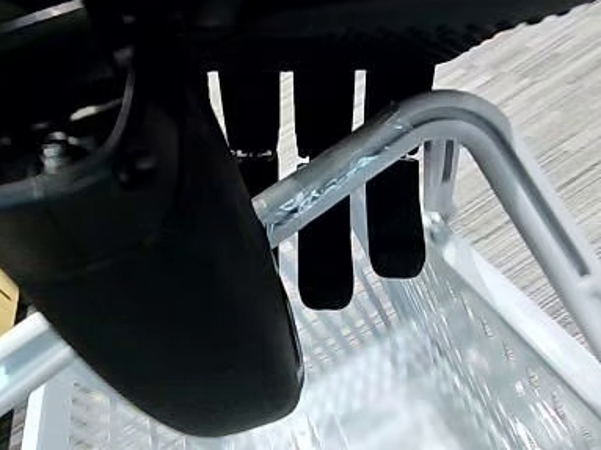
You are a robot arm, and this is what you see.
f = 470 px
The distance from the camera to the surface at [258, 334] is 70 mm.
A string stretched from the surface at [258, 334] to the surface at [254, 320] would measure 3 mm.
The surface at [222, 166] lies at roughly 61 mm from the camera.
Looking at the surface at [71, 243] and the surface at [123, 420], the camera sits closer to the surface at [71, 243].
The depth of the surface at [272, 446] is 368 mm.
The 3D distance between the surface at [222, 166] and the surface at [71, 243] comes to 20 mm.
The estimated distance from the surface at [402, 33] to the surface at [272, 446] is 361 mm.
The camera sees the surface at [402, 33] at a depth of 67 mm.
